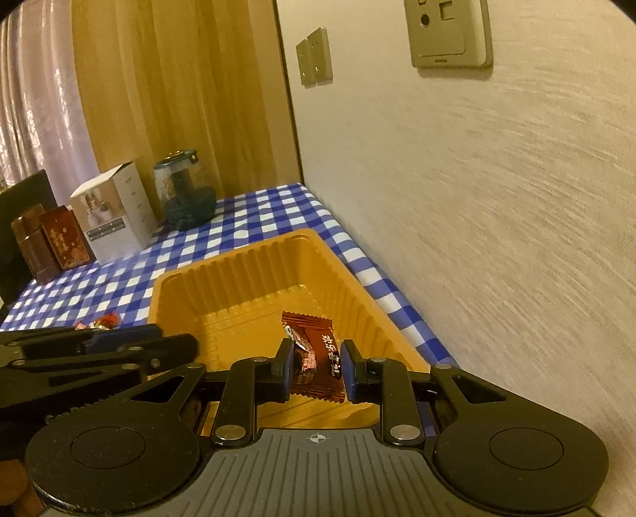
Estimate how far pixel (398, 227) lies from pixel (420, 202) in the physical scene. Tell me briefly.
Approximately 6.0 cm.
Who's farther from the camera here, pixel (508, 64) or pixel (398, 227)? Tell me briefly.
It would be pixel (398, 227).
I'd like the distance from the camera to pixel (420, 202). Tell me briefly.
About 26.0 cm from the camera.
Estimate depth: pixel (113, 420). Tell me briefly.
5.1 cm, roughly.
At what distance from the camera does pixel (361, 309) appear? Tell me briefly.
About 25.5 cm from the camera.
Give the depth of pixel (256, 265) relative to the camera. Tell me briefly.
Pixel (256, 265) sits about 37.1 cm away.
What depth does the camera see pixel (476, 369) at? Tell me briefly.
Roughly 22.9 cm from the viewpoint.
